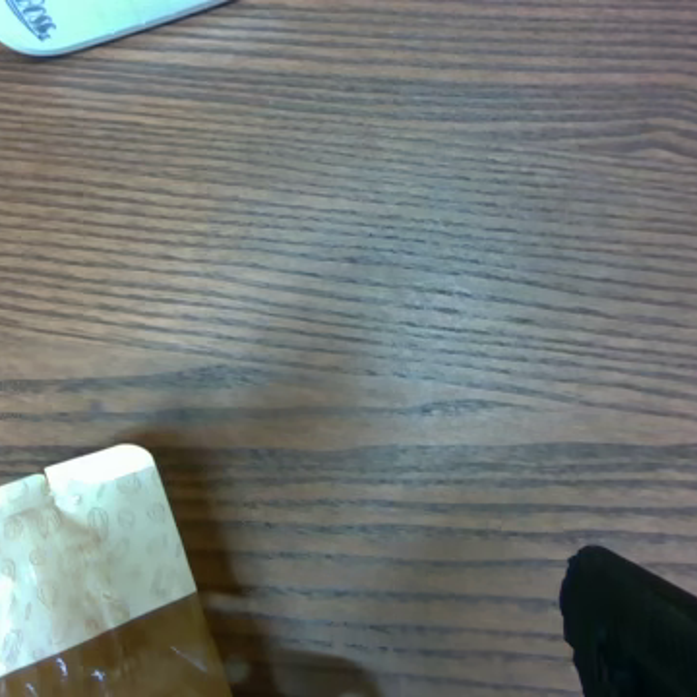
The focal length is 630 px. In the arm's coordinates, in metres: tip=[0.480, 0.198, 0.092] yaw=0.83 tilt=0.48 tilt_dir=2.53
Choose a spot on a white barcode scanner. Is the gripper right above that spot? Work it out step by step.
White barcode scanner: pixel (43, 28)
Where the gripper would land: (285, 476)
Error right in the picture ~ -0.074 m
Error up in the picture ~ 0.136 m
Picture right, in the arm's axes = (cos(yaw), sin(yaw)) = (cos(0.83), sin(0.83)) = (0.675, 0.738)
Picture up, in the arm's axes = (-sin(yaw), cos(yaw)) = (-0.738, 0.675)
Move = error right * picture right + error up * picture up = -0.074 * (0.675, 0.738) + 0.136 * (-0.738, 0.675) = (-0.150, 0.037) m
Goal = tip + move = (0.480, 0.198) + (-0.150, 0.037) = (0.330, 0.235) m
Length of the move = sqrt((-0.150)**2 + 0.037**2) = 0.154 m
Lined up (within 0.02 m)? 0.154 >= 0.02, so no
